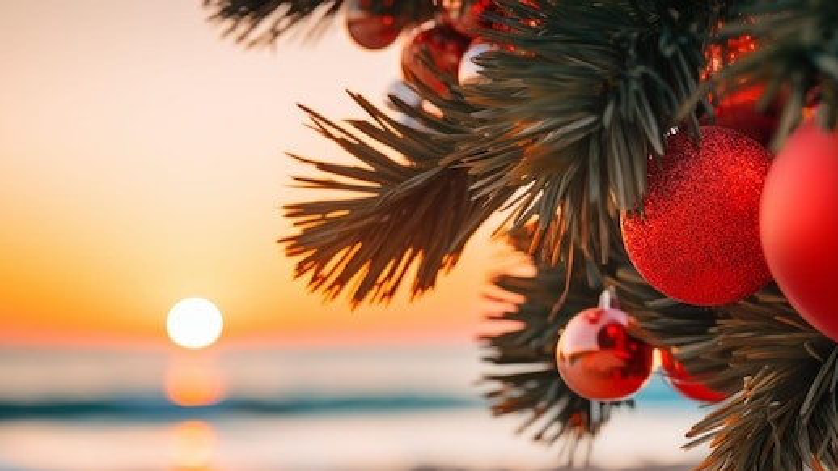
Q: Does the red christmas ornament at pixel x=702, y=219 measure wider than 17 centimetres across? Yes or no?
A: No
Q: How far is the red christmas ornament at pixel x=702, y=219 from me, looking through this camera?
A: 65.1 centimetres
